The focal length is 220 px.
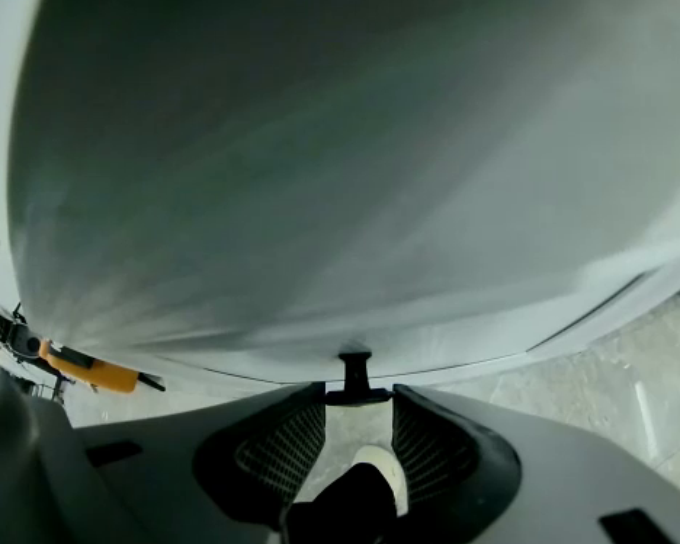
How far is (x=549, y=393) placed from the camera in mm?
334

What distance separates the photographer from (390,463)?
15.26 inches

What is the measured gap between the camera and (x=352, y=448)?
456 mm

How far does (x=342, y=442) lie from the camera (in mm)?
470

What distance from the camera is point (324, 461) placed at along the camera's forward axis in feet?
1.50

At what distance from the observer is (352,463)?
0.44m

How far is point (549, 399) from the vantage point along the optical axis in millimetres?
330
